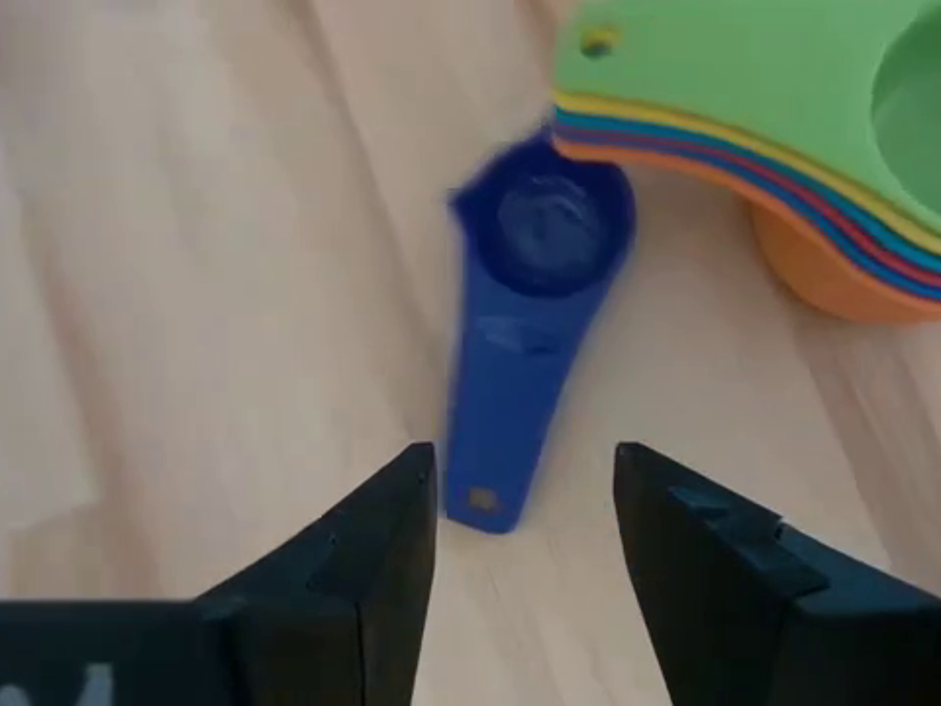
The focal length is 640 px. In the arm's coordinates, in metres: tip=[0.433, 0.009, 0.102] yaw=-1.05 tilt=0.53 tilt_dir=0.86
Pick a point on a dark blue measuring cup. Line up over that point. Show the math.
Dark blue measuring cup: at (545, 206)
Going straight down, the gripper lands at: (565, 457)
Error right in the image: about -0.004 m
Error up in the image: about 0.077 m
Image right, in the arm's axes = (cos(yaw), sin(yaw)) = (cos(-1.05), sin(-1.05)) = (0.498, -0.867)
Image up, in the arm's axes = (-sin(yaw), cos(yaw)) = (0.867, 0.498)
Move = error right * image right + error up * image up = -0.004 * (0.498, -0.867) + 0.077 * (0.867, 0.498) = (0.065, 0.042) m
Target = tip + move = (0.433, 0.009) + (0.065, 0.042) = (0.498, 0.051) m
Distance to move = sqrt(0.065^2 + 0.042^2) = 0.077 m
Lined up before the move (within 0.02 m)? 0.077 >= 0.02, so no
